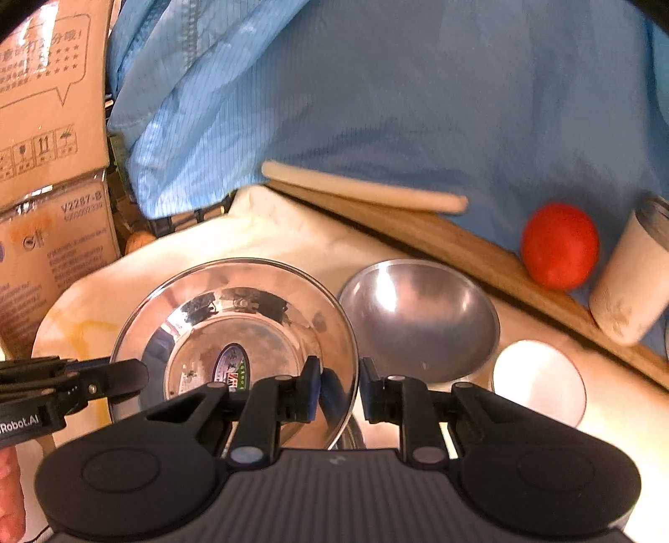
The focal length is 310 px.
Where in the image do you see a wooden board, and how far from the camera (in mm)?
(460,247), 260 mm

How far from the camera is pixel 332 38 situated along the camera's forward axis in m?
0.242

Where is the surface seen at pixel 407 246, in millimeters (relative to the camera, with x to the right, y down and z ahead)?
(74, -46, 324)

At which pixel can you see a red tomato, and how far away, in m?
(560,247), 0.193 m

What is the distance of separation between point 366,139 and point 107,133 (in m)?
0.278

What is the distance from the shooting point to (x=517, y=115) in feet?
0.675

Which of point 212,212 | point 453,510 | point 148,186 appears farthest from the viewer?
point 212,212

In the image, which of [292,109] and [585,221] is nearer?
[585,221]

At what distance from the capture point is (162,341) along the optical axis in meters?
0.158

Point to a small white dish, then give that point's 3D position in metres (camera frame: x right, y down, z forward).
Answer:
[540,380], at (0.170, 0.076, 0.213)

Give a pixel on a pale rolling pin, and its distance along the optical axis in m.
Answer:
(364, 190), 0.303 m

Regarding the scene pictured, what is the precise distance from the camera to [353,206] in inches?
12.22

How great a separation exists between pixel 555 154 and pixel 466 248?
120mm

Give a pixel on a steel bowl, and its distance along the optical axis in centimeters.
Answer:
(422, 322), 25.2 centimeters

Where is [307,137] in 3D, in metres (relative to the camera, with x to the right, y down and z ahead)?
(-0.036, -0.181, 0.335)

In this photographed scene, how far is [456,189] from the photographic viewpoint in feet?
0.956

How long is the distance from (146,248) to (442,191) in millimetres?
335

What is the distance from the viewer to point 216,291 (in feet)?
0.577

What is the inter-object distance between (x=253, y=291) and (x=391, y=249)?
0.201m

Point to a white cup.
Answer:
[631, 280]

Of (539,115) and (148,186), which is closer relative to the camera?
(539,115)

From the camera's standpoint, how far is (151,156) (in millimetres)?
262

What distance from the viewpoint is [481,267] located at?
0.242 m
